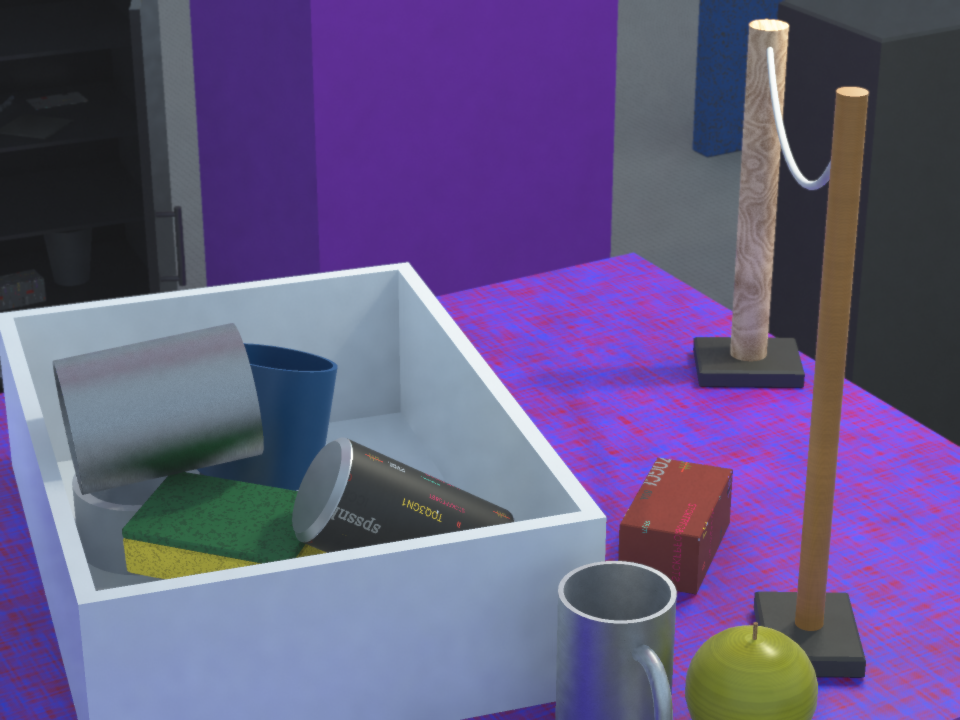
Please estimate how far the box @ 678,521 lies from the sponge @ 211,527. Reply in plain English. It's about 0.3 metres.
Compute the depth of the mug @ 159,407 in camera coordinates. Reply in plain English. 1.2 metres from the camera.
Report the depth value at point 443,492. Reply in plain English. I'd say 1.2 metres.
